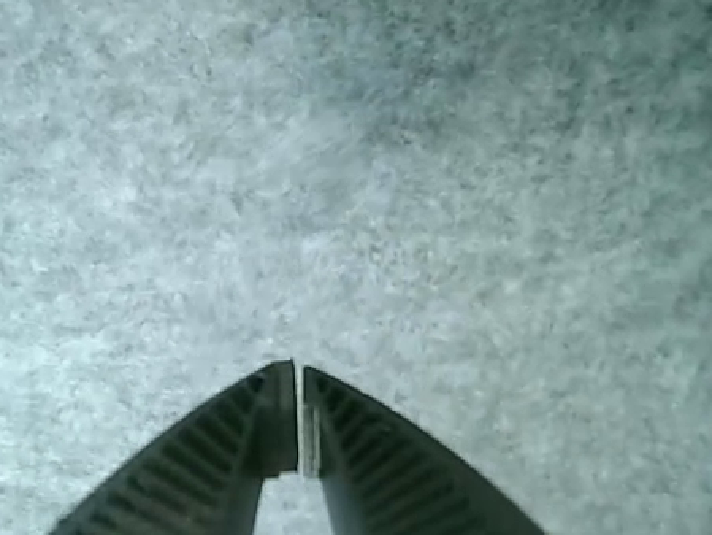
Query: What's the depth to the point at (679, 218), in centimetres? Number only.
Result: 18.7
Query: whether the point at (565, 240) is farther from the viewer than the point at (7, 37)
Write 1 for yes and 0 for no.
Result: 1
Query: depth from camera for the point at (541, 51)
In centimetres, please. Number only.
Result: 16.7
Query: Length of the straight line joining the point at (541, 51) and the point at (444, 30), in centimetres? Number only.
Result: 2.3
Query: What is the direct line distance between the point at (7, 37) and the point at (533, 48), in centimetres? Number only.
Result: 11.9
